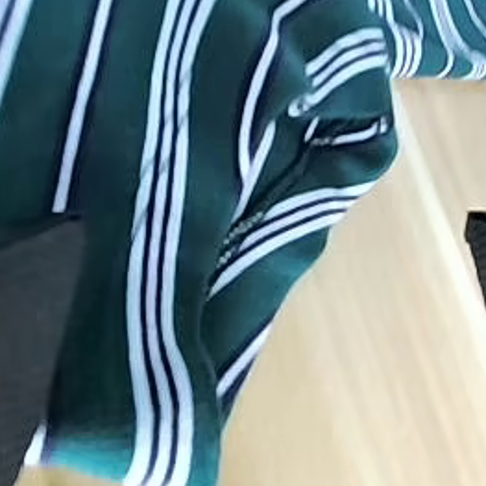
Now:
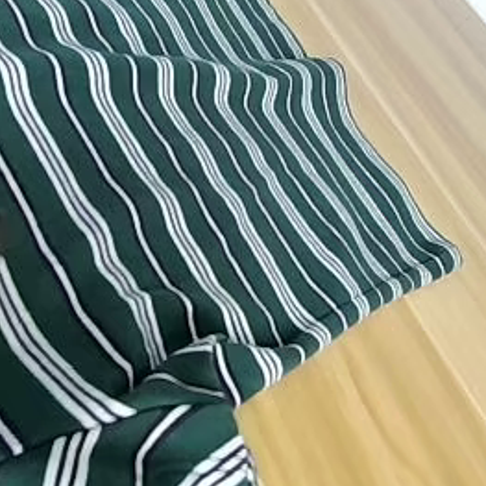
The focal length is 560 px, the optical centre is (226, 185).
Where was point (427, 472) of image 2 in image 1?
out of view
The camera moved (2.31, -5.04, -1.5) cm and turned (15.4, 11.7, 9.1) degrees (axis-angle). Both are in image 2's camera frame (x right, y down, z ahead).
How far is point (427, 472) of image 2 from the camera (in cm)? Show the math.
Match in image 1: out of view, so can't triangulate
Depth by eye: about 24.6 cm
